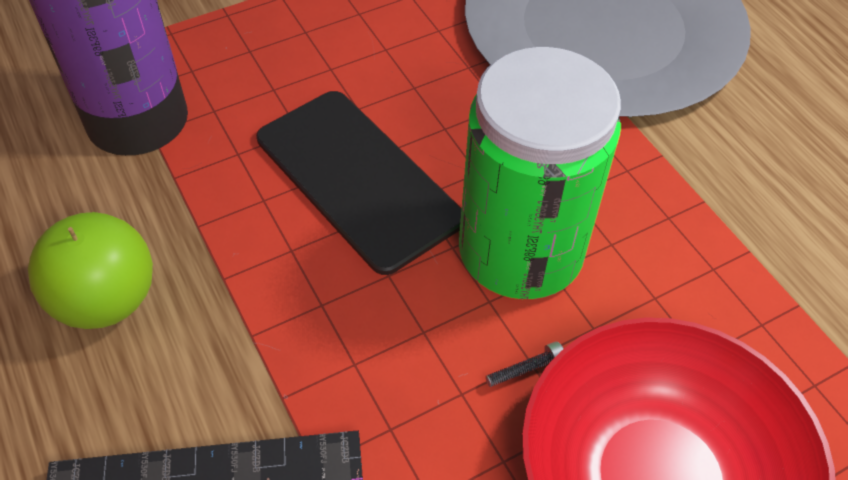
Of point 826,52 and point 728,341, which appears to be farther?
point 826,52

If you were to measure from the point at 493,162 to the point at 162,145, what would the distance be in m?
0.29

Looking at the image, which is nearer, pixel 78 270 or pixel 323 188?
pixel 78 270

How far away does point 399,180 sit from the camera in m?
0.63

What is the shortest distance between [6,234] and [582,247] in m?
0.39

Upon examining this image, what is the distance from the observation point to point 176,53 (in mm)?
715

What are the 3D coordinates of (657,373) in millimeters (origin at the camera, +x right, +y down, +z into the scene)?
(141, 80, 539)

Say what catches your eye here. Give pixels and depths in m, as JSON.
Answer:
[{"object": "jar", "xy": [536, 169], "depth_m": 0.478}]

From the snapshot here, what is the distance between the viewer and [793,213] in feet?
2.07

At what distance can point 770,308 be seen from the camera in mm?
584

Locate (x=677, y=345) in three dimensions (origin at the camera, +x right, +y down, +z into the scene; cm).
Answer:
(15.2, 6.3, 53.4)

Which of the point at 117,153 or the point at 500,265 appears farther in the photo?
the point at 117,153

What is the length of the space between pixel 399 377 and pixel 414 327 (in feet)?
0.12

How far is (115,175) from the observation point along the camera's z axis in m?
0.64

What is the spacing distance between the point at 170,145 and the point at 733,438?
0.43 meters

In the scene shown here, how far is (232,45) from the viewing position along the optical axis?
0.72 metres

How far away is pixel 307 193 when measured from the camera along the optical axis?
0.62m

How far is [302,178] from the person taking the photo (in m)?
0.63
